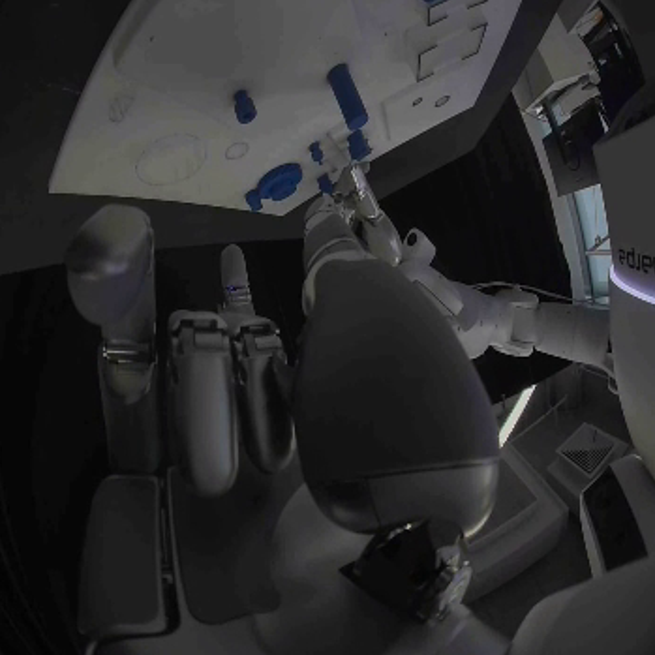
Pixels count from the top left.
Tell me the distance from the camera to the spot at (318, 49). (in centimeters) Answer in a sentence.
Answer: From the viewpoint of this photo, the spot at (318, 49) is 11.7 cm away.
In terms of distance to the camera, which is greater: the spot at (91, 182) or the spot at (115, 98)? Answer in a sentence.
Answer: Measured from the camera, the farther of the spot at (91, 182) and the spot at (115, 98) is the spot at (91, 182).
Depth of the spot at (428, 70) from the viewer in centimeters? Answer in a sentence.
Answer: The z-distance from the camera to the spot at (428, 70) is 16.4 cm.
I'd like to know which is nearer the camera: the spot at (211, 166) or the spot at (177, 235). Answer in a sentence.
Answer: Of the spot at (211, 166) and the spot at (177, 235), the camera is closer to the spot at (211, 166).
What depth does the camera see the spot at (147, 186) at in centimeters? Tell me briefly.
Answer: The depth of the spot at (147, 186) is 17.4 cm.
